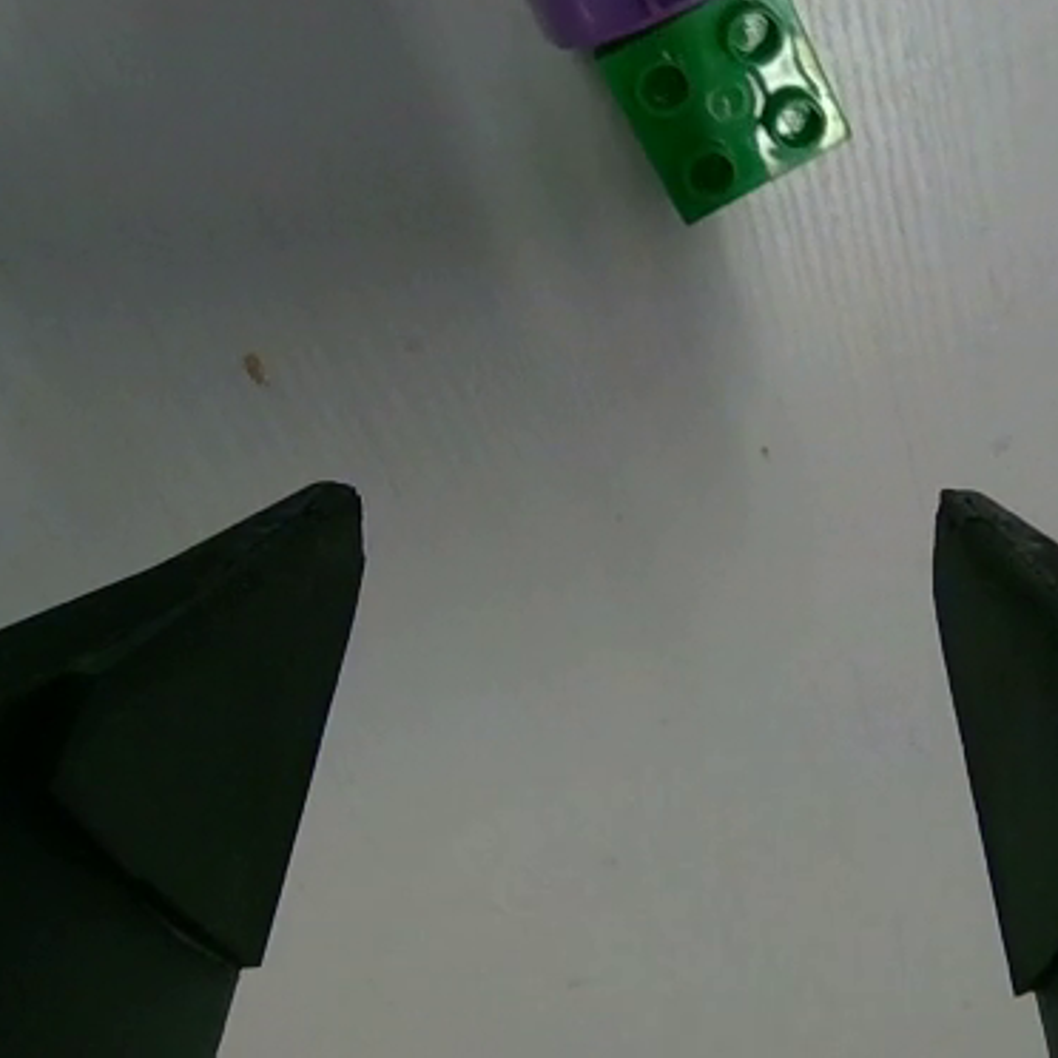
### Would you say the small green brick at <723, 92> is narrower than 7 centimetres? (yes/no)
Yes.

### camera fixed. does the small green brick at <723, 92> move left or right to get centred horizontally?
left

